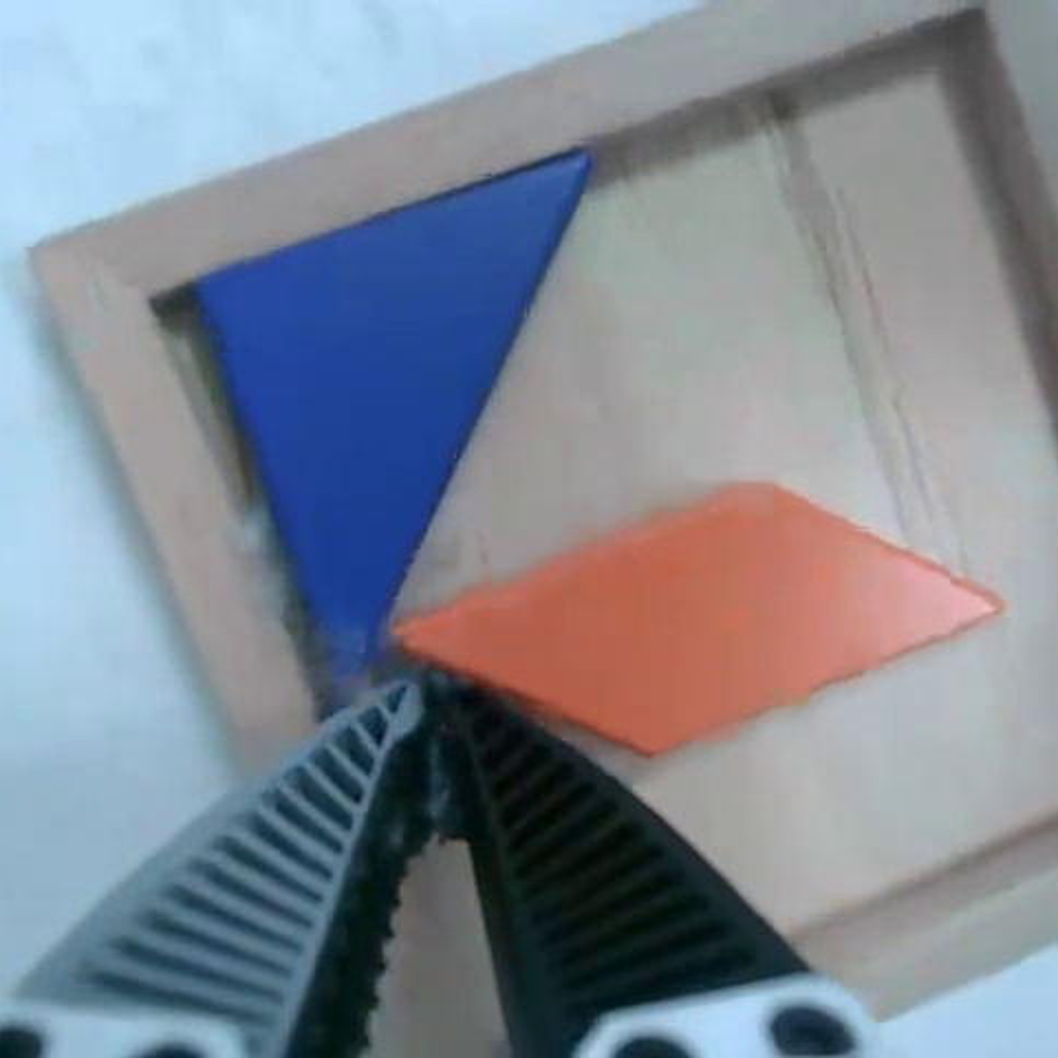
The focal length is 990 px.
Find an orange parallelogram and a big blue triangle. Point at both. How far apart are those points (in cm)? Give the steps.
Orange parallelogram: at (704, 613), depth: about 13.3 cm
Big blue triangle: at (373, 378), depth: about 12.7 cm
Offset across the image: about 5.3 cm
Depth offset = 13.3 - 12.7 = 0.6 cm
Straight-line distance = sqrt(offset across the image^2 + depth offset^2) = sqrt(5.3^2 + 0.6^2) = 5.3 cm
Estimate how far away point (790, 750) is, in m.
0.143
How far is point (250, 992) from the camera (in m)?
0.080
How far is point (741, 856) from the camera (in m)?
0.144
